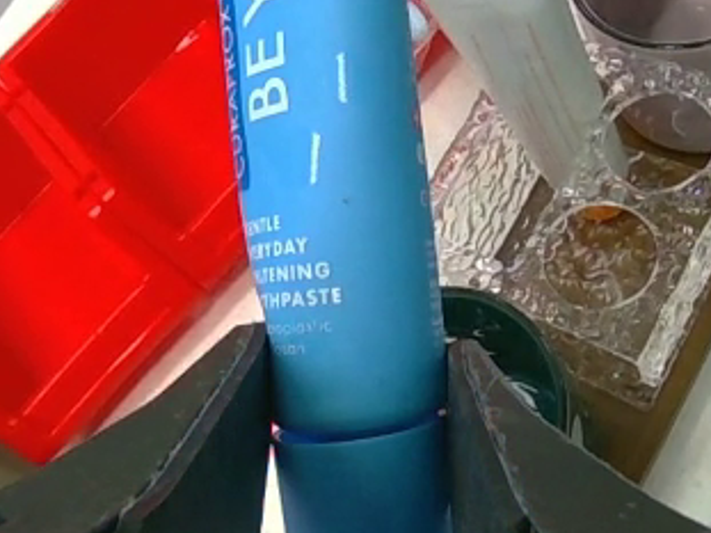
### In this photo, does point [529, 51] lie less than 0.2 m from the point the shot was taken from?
no

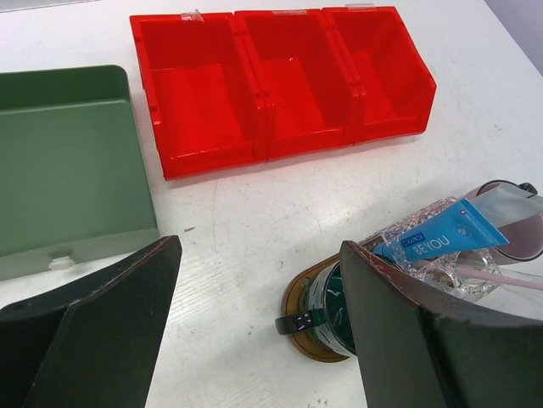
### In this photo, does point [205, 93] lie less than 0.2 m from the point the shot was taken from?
no

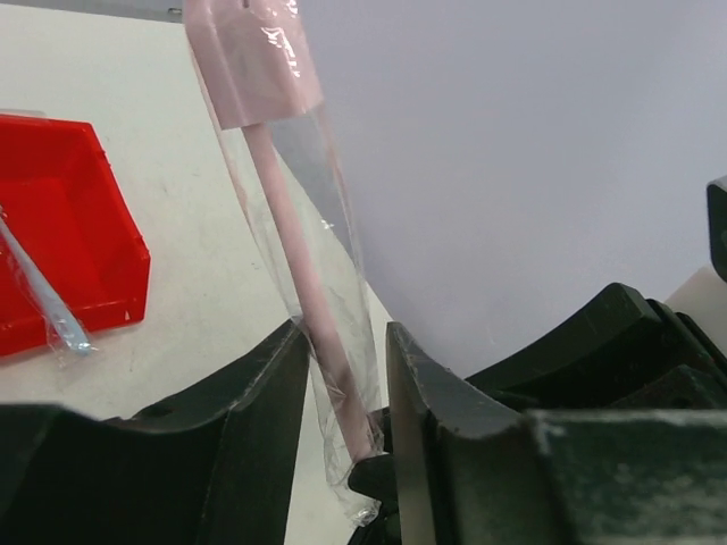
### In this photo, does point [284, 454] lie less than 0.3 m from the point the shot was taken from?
yes

